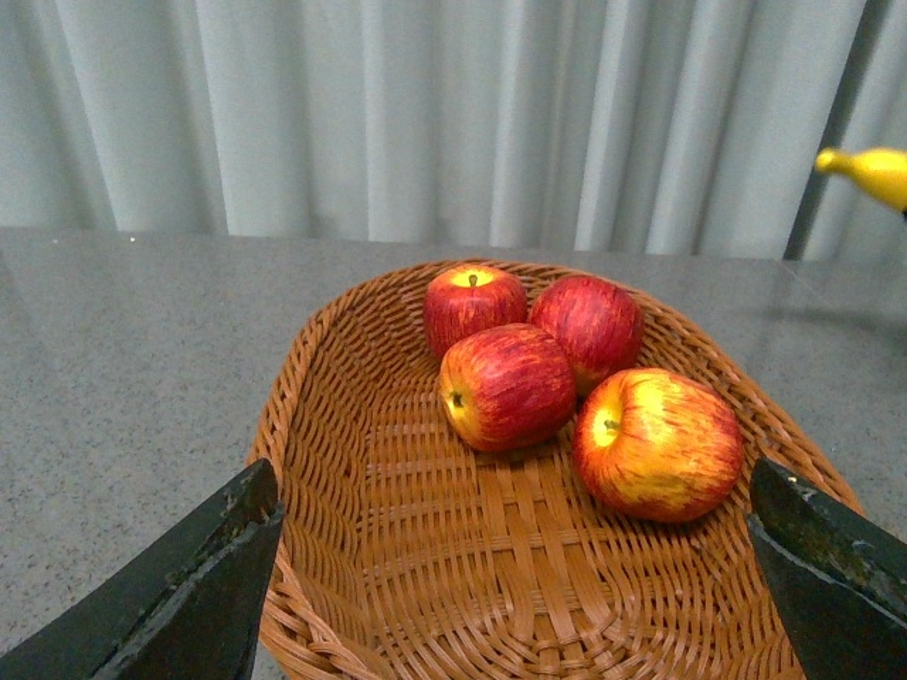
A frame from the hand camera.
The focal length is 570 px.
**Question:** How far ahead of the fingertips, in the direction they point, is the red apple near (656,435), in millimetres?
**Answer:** 107 millimetres

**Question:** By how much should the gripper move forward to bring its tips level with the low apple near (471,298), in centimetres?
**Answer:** 22.9 centimetres

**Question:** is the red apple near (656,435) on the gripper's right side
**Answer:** Yes

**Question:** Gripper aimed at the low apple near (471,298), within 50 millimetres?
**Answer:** No

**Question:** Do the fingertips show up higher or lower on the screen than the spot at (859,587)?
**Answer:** Higher

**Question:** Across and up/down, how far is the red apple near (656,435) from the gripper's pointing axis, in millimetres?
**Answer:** Right: 75 millimetres / down: 83 millimetres

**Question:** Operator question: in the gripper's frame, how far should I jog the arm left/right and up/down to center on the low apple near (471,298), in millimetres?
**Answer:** Right: 1 millimetre / down: 76 millimetres

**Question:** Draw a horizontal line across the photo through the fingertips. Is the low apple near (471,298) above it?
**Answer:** Yes

